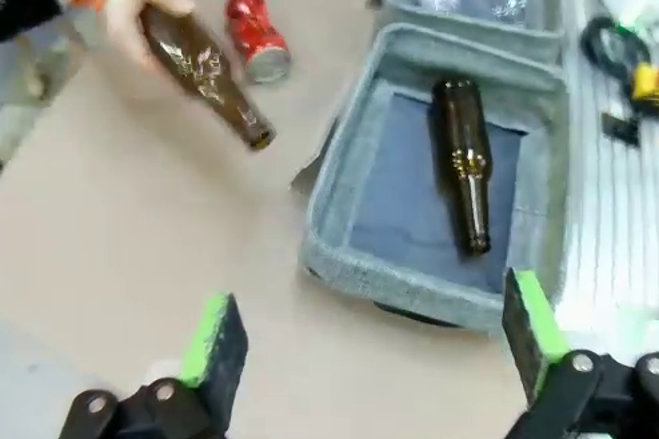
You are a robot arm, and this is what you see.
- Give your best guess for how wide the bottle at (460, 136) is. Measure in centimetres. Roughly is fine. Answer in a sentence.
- A gripper closing on the bottle at (460, 136) needs an opening of about 5 centimetres.
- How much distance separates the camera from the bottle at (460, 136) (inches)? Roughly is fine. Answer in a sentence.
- The camera sees the bottle at (460, 136) at a depth of 19 inches.
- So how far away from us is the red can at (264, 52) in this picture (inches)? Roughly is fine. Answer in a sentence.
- In this image, the depth of the red can at (264, 52) is roughly 20 inches.
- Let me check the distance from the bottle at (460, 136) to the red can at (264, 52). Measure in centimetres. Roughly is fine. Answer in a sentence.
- The Euclidean distance from the bottle at (460, 136) to the red can at (264, 52) measures 23 centimetres.
